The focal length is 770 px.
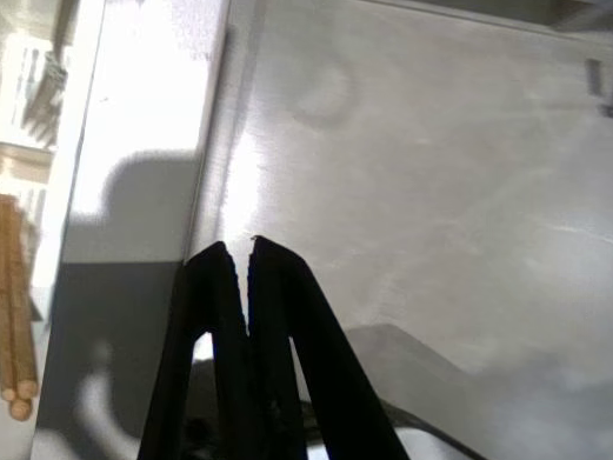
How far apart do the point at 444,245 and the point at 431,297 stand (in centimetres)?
5.9

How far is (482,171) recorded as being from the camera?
2.938 ft

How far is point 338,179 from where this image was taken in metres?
0.875

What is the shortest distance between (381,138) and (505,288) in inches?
8.57

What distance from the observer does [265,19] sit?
34.49 inches

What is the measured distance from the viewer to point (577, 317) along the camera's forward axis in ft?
3.020

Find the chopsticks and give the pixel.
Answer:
(2,308)

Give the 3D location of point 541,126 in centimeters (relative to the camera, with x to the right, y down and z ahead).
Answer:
(24.8, -11.0, 90.4)

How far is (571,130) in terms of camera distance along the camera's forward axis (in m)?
0.909

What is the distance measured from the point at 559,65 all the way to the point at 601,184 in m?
0.138

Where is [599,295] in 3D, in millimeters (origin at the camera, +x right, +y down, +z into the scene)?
(321, 77, 922)

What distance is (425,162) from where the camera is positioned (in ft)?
2.905

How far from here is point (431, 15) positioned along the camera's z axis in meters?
0.886

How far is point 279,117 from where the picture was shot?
34.43 inches

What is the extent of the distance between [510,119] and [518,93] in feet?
0.094
